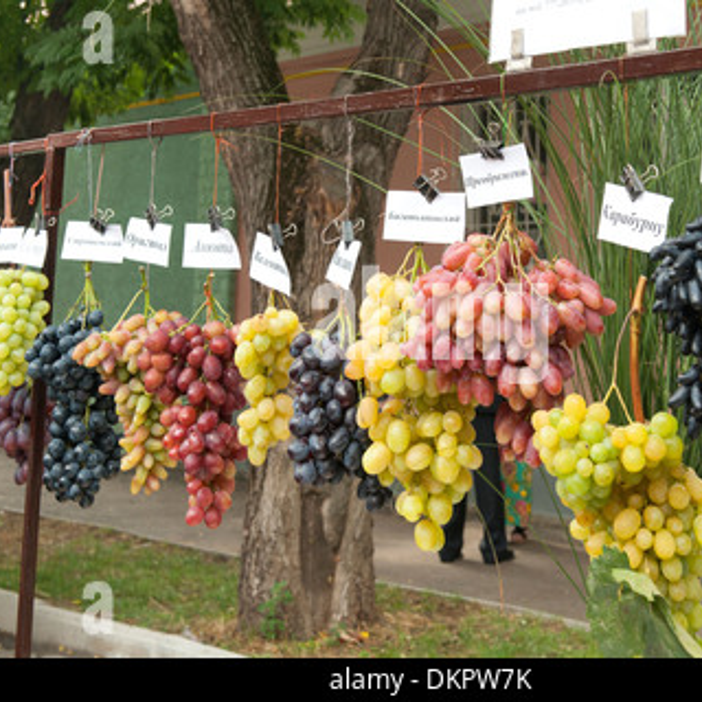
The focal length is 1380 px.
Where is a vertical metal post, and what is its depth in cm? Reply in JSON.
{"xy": [38, 417], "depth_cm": 243.3}
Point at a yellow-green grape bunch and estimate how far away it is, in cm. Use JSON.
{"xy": [632, 496], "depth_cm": 164.8}
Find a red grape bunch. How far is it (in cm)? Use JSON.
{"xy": [505, 327], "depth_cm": 163.5}
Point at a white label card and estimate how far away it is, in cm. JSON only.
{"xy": [424, 218], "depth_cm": 187.2}
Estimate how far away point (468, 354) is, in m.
1.650
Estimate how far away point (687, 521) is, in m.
1.646
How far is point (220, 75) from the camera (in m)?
3.526
